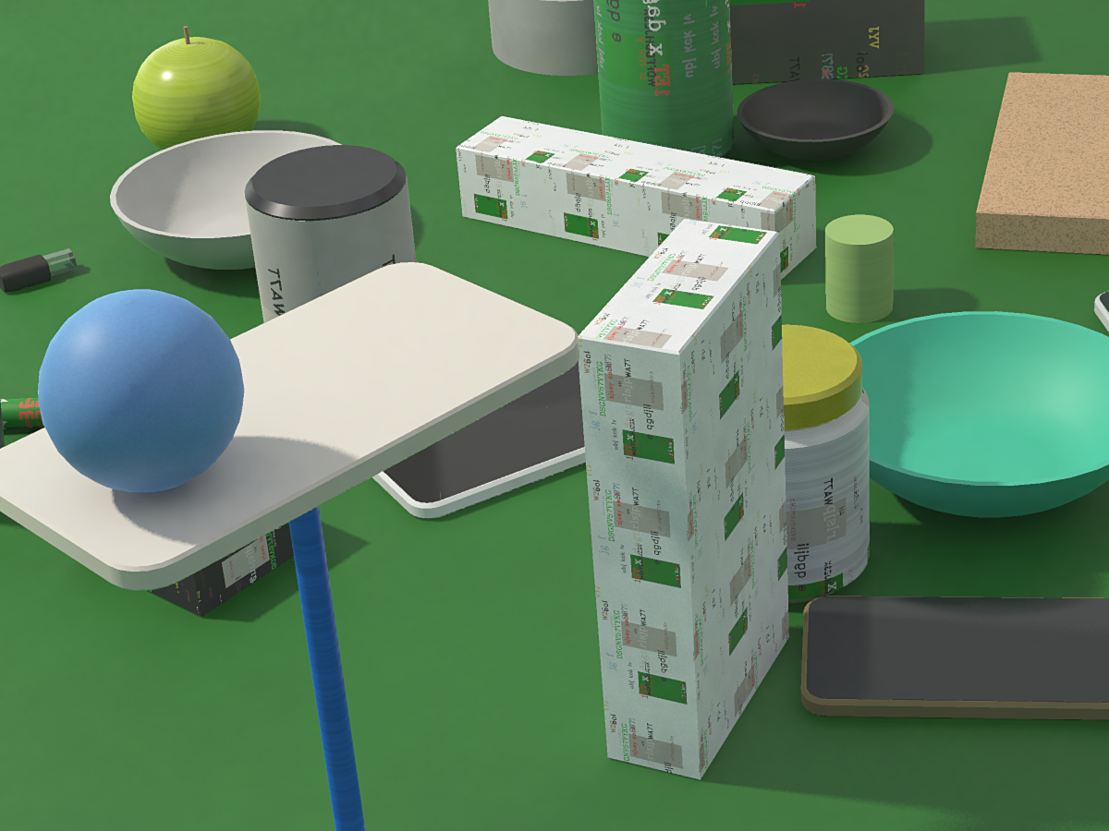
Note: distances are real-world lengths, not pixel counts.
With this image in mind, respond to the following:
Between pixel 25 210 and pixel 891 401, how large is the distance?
0.536 metres

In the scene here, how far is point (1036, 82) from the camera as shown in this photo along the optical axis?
1.326m

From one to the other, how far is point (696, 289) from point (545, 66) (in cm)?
66.0

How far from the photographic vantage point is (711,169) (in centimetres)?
120.9

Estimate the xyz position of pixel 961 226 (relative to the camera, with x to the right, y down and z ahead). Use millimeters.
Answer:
(212, -98, 1226)

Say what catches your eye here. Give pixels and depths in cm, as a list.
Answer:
- plug (35, 270): 123.6 cm
- ball (140, 391): 63.2 cm

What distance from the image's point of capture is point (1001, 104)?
1356 mm

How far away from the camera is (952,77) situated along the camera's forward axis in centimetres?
139.5

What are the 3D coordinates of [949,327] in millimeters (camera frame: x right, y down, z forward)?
(178, -40, 1063)

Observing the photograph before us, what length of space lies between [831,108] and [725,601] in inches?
21.98

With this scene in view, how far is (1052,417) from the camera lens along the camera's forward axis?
104.2cm

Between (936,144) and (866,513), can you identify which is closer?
(866,513)

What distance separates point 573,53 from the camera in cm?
143.0

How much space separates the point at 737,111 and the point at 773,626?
483 millimetres

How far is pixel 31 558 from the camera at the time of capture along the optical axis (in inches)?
40.03

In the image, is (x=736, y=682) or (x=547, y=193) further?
(x=547, y=193)

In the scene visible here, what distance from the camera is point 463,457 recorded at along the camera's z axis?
104.7cm

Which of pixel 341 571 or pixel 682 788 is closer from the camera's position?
pixel 682 788
